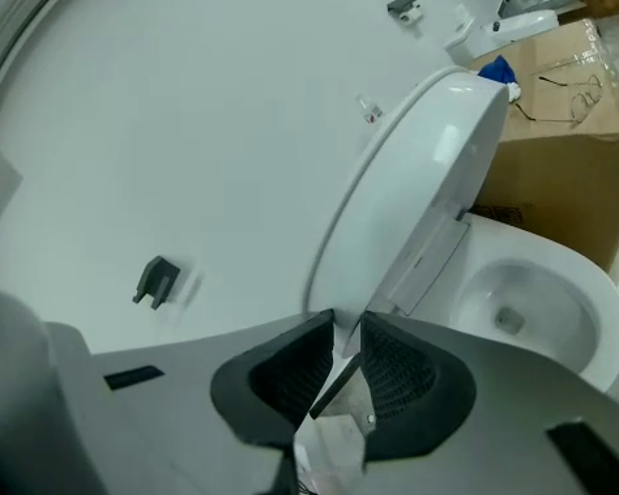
What's the camera depth reading for pixel (465, 287) (inches)? Write numbers in words.
Thirteen inches
What's the camera depth reading for pixel (405, 59) (inches)? Write numbers in words.
Twenty-five inches
What's the camera depth reading for pixel (237, 327) (inches)? Write numbers in words.
Thirty-one inches
